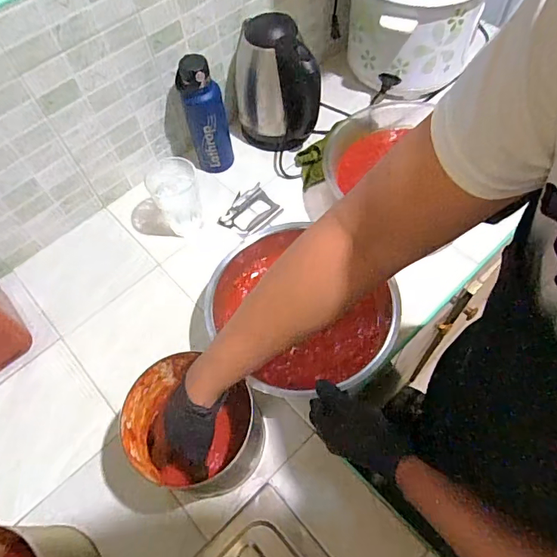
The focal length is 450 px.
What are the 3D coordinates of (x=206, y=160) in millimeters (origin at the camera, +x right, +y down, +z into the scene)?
(-139, -228, 862)

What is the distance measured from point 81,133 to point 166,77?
0.578 ft

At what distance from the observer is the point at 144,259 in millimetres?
811

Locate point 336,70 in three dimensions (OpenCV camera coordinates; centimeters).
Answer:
(14.0, -50.2, 107.1)

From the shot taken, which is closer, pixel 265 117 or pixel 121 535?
pixel 121 535

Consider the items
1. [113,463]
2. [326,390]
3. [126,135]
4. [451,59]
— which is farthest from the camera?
[451,59]

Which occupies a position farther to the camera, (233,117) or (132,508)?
(233,117)

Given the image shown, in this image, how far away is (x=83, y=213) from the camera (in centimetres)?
85.7

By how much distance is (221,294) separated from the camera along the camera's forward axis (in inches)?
29.30

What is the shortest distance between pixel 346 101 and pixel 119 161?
52.1 centimetres

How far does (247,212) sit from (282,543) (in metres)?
0.542

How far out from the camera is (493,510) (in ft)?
1.422

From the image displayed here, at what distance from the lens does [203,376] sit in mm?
491

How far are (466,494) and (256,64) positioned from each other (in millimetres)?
728

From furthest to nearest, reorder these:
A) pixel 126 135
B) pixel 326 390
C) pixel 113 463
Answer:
pixel 126 135, pixel 113 463, pixel 326 390

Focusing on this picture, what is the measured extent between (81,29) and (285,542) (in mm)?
767

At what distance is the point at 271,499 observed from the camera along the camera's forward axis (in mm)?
619

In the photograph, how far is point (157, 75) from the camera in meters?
0.771

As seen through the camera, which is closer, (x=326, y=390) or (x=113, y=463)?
(x=326, y=390)

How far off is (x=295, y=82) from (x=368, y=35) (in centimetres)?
19.4

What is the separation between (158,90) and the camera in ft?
2.608

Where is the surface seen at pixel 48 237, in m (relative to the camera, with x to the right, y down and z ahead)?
(-0.425, -0.077, 0.834)

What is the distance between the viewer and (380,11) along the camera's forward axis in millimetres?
805
